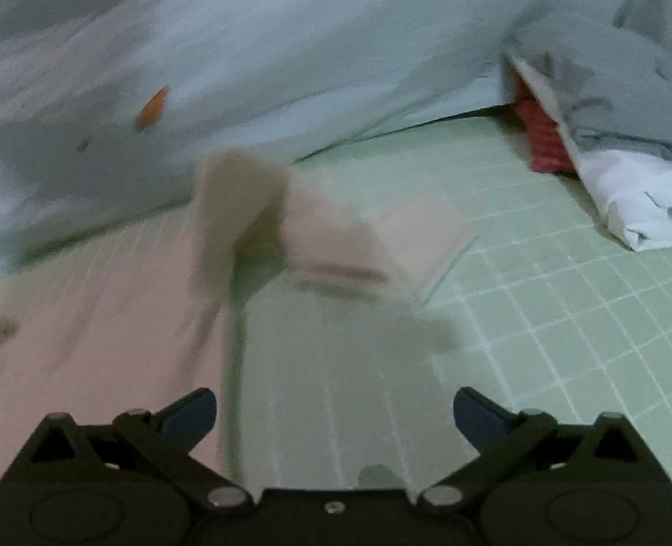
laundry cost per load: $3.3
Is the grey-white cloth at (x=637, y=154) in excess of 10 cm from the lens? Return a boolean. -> true
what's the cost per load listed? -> $3.3 per load
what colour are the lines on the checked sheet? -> The lines are white.
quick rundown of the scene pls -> The gripper is pointed at a checked sheet with a pinkish cloth lying on the left. A pale fabric hangs or drapes along the back, and a pile of grey, white and red fabric sits at the upper right.
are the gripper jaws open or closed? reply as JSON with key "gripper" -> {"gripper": "open"}
